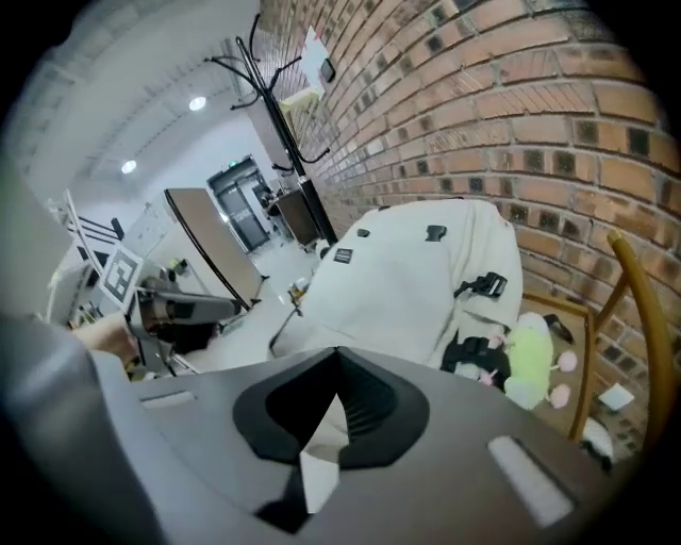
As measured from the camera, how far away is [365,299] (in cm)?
24.3

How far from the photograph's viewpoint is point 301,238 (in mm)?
2873

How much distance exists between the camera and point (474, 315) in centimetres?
16.6

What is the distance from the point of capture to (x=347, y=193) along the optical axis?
1.074 m

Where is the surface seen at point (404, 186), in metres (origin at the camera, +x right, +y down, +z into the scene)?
(0.251, -0.320, 0.559)

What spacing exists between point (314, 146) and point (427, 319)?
1407 millimetres

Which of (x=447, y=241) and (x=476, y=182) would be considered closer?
(x=447, y=241)

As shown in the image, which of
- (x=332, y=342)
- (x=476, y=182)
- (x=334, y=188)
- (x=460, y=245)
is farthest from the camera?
(x=334, y=188)

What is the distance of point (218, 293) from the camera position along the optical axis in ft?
5.632

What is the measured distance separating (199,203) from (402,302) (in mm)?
2725

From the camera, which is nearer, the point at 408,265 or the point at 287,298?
the point at 408,265

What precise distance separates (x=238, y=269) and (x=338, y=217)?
166.6 cm

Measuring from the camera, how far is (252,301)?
2079 millimetres

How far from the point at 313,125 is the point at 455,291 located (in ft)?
4.217

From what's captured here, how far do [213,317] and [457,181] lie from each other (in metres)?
0.601

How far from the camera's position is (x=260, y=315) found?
1846mm

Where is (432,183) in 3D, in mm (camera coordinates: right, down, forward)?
(296, -275, 438)

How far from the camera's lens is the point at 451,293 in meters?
0.169

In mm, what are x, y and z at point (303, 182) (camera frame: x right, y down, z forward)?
(-143, -338, 574)

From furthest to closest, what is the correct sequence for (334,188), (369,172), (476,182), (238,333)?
1. (238,333)
2. (334,188)
3. (369,172)
4. (476,182)

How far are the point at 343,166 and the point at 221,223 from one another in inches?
89.40

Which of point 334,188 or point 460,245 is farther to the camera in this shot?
point 334,188

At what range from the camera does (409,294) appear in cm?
20.3
